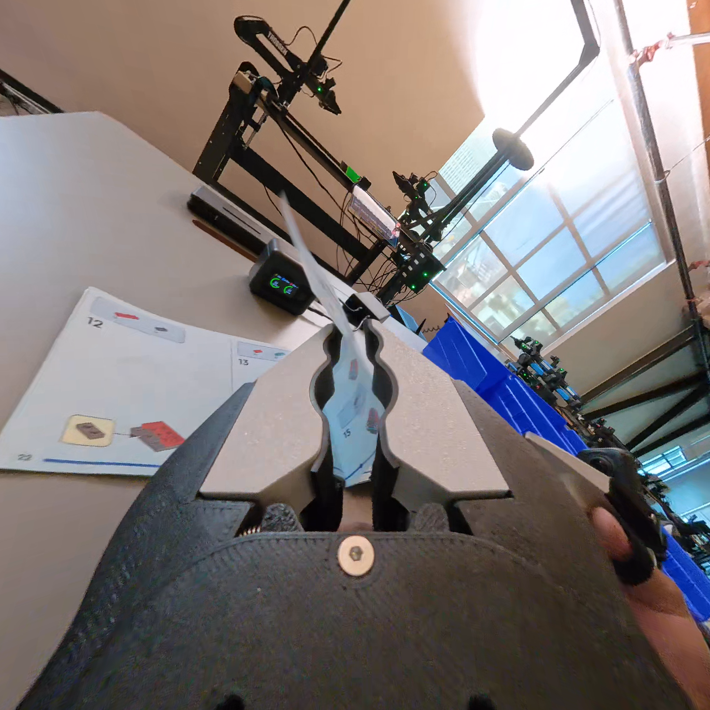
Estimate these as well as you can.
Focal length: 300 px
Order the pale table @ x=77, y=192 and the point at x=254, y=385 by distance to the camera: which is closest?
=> The closer one is the point at x=254, y=385.
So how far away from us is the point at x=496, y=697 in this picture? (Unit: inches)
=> 1.5 inches.
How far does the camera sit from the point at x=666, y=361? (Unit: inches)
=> The depth is 188.6 inches.
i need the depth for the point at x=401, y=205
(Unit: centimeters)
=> Approximately 253.3 centimeters.
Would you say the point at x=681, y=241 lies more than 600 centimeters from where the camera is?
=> No.
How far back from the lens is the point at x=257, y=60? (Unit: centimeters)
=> Around 185.1 centimeters.
